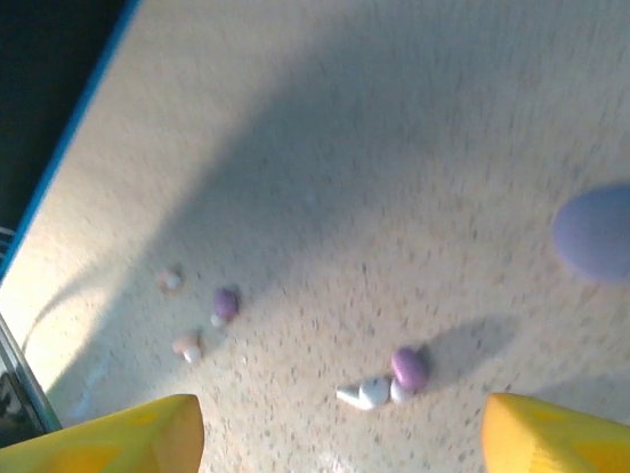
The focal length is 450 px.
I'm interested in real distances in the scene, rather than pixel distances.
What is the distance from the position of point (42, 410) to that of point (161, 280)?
0.207m

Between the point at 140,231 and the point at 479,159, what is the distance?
32.7 cm

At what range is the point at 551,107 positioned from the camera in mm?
230

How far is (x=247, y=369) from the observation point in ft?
0.990

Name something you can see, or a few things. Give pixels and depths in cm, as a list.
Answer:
- lilac earbud (410,368): 22.0 cm

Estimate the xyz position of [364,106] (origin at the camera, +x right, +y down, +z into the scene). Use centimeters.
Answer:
(3.5, -9.0, 31.2)

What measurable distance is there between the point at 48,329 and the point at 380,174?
0.417 meters

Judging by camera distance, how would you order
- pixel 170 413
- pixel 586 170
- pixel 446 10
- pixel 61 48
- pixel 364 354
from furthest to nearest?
pixel 61 48 > pixel 446 10 > pixel 364 354 > pixel 586 170 > pixel 170 413

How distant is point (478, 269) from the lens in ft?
0.746

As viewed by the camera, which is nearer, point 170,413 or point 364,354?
point 170,413

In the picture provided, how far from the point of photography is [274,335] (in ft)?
0.973

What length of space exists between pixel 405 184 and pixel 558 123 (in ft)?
0.289

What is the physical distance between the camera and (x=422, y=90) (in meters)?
0.286

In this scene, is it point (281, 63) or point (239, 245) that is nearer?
point (239, 245)

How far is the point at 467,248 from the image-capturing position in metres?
0.235

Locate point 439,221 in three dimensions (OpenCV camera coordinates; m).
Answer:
(0.071, -0.009, 0.249)

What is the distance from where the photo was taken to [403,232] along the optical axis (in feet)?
0.859

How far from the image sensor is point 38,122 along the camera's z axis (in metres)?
0.652
